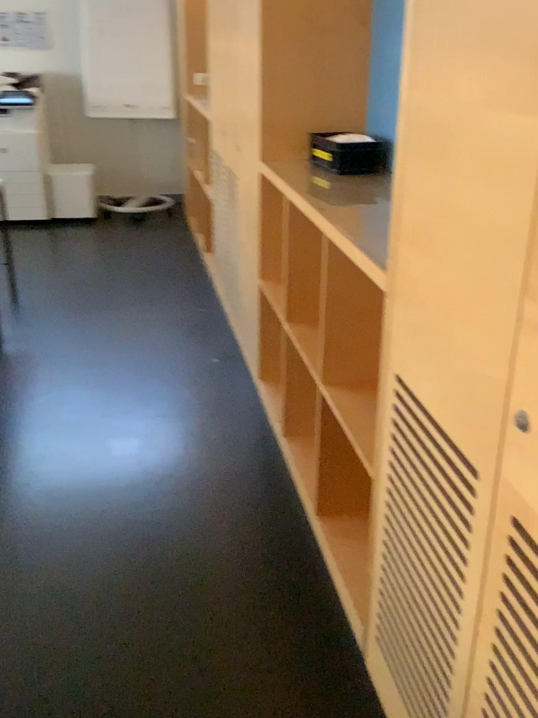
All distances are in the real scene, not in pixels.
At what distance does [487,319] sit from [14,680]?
156 cm

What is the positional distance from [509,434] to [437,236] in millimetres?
437

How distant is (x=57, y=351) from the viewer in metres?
3.94

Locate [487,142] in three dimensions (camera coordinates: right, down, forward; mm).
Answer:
(343, -340, 1186)

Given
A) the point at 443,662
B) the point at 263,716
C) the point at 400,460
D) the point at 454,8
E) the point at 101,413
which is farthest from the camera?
the point at 101,413

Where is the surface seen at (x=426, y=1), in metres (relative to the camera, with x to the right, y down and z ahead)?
(0.28, -0.64, 1.35)

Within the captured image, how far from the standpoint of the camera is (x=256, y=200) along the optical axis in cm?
352

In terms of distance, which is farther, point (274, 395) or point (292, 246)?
point (274, 395)

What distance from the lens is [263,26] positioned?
2912mm

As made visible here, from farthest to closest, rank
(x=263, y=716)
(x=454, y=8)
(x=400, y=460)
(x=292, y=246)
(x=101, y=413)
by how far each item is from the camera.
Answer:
(x=101, y=413), (x=292, y=246), (x=263, y=716), (x=400, y=460), (x=454, y=8)

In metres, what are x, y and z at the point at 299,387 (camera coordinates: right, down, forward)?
(0.12, 0.11, 2.91)

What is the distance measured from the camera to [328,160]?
279cm

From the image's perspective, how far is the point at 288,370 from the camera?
3065 mm

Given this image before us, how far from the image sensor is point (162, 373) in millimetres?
3737

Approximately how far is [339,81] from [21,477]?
198cm

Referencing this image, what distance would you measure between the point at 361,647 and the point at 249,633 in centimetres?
31

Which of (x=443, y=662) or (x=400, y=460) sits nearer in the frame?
(x=443, y=662)

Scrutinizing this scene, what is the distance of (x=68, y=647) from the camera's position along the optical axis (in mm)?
2128

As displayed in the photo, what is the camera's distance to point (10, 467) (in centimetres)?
296

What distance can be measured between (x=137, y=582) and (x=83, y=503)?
0.49m

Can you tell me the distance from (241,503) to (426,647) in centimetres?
118

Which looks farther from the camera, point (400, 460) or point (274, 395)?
point (274, 395)

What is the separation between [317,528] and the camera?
254 centimetres
